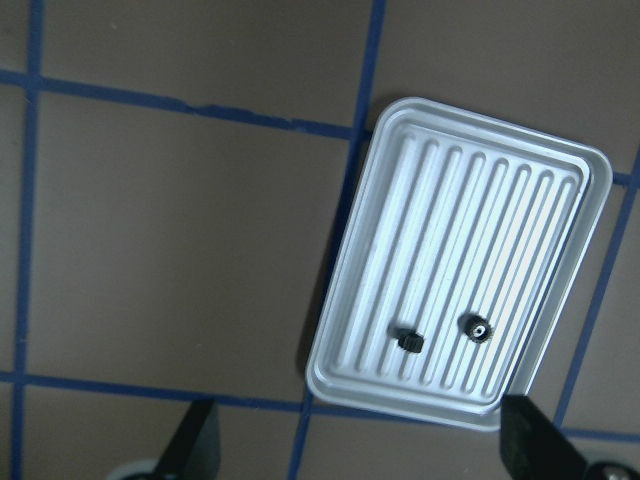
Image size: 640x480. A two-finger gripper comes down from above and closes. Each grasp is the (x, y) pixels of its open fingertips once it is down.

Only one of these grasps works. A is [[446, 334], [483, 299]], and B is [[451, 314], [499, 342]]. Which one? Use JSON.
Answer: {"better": "B", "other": "slips"}

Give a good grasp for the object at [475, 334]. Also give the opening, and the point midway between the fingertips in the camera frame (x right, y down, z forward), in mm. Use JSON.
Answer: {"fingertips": [[457, 344], [495, 310]], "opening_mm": 43, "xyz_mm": [133, 75, 400]}

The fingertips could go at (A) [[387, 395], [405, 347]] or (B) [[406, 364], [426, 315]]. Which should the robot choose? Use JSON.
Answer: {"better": "B", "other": "finger_hits_object"}

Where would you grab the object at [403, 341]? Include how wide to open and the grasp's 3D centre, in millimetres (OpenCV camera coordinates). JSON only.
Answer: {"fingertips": [[403, 356], [411, 318]], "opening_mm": 35, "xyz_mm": [73, 83, 396]}

